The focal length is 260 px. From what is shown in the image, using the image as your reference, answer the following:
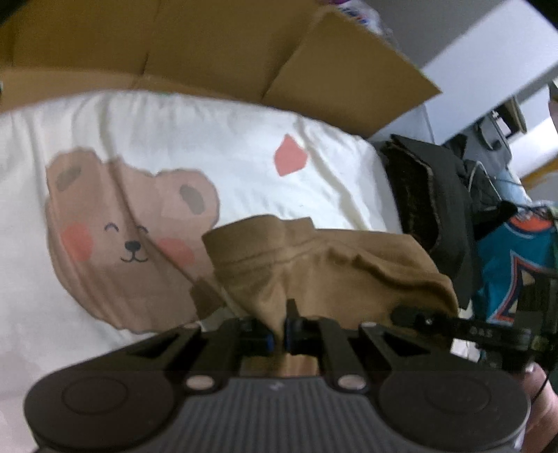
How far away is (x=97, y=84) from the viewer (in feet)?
0.896

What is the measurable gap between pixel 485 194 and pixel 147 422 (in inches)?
35.90

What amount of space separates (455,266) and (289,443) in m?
0.442

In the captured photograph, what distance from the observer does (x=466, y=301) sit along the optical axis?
1.323 ft

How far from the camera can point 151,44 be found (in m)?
0.267

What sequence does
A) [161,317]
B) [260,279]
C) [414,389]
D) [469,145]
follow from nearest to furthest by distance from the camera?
[414,389] → [260,279] → [161,317] → [469,145]

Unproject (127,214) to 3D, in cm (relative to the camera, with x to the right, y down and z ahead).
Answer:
(-15.3, -2.4, 21.7)

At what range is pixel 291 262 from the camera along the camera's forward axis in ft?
0.505

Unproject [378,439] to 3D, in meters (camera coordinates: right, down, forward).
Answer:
(0.019, 0.040, 0.037)

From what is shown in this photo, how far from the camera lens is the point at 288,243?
0.154 m

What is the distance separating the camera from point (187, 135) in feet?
0.943

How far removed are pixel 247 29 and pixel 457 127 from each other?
1.448 ft

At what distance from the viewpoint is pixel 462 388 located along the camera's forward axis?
0.046 meters

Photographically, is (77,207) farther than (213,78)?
No

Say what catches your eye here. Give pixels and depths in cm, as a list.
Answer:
- soft brown knitted garment (314, 265): 17.1 cm
- flattened brown cardboard (216, 45): 28.3 cm
- white bear-printed bedcover (146, 195): 23.3 cm

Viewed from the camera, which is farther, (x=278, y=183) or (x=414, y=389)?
(x=278, y=183)

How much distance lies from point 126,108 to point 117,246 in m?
0.188

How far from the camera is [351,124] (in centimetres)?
41.3
